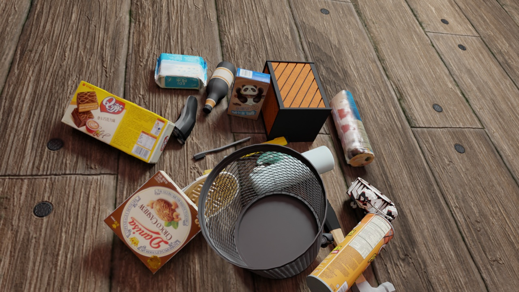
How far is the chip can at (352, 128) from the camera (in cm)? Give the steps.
Edge pixels: (337, 92), (363, 166)
Real size across the line of sight ≈ 22.1 cm
Size in the image = √((363 − 337)² + (166 − 92)²) = 78 px
Focal length ≈ 370 px
Depth = focal length × real size ÷ size in the image = 370 × 22.1 ÷ 78 = 104.8 cm
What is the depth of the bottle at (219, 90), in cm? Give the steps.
Edge pixels: (230, 62), (205, 112)
Real size across the line of sight ≈ 15.8 cm
Size in the image = √((230 − 205)² + (112 − 62)²) = 56 px
Depth = focal length × real size ÷ size in the image = 370 × 15.8 ÷ 56 = 104.4 cm
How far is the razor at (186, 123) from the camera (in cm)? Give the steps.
Edge pixels: (196, 99), (177, 139)
Real size across the line of sight ≈ 11.6 cm
Size in the image = √((196 − 177)² + (139 − 99)²) = 44 px
Depth = focal length × real size ÷ size in the image = 370 × 11.6 ÷ 44 = 97.5 cm
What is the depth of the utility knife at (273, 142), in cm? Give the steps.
Edge pixels: (243, 156), (287, 142)
Real size across the line of sight ≈ 12.1 cm
Size in the image = √((287 − 243)² + (156 − 142)²) = 46 px
Depth = focal length × real size ÷ size in the image = 370 × 12.1 ÷ 46 = 97.3 cm
